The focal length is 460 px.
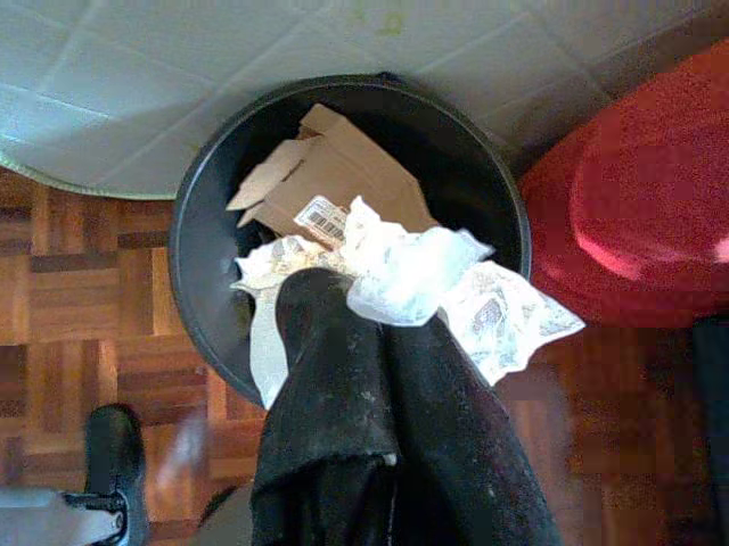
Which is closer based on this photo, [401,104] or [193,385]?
[401,104]

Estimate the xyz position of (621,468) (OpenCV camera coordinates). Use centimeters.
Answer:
(36.9, 28.5, 65.6)

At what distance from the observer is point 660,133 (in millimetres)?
313

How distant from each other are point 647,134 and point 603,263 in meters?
0.14

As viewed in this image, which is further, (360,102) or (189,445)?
(189,445)

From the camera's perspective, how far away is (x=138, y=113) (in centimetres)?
41.1

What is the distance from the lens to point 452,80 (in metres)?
0.40

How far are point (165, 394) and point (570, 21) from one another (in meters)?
0.64

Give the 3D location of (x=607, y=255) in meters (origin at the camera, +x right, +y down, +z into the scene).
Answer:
(0.218, -0.012, 0.409)

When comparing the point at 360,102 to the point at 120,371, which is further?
the point at 120,371

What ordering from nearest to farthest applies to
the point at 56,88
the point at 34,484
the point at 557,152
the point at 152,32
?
the point at 152,32 → the point at 56,88 → the point at 557,152 → the point at 34,484

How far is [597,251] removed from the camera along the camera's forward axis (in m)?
0.41

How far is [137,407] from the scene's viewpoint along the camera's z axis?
641 mm

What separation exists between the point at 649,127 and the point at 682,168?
41 mm

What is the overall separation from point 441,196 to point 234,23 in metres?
0.26

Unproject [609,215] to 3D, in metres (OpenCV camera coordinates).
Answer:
(0.201, -0.044, 0.373)

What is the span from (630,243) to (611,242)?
0.02 metres

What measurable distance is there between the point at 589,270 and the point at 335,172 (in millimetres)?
269

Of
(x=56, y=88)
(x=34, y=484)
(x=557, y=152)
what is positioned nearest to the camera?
(x=56, y=88)

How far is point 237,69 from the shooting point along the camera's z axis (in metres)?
0.36

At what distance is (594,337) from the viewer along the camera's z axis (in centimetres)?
67.4

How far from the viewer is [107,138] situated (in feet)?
1.50

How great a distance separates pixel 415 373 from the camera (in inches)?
2.41
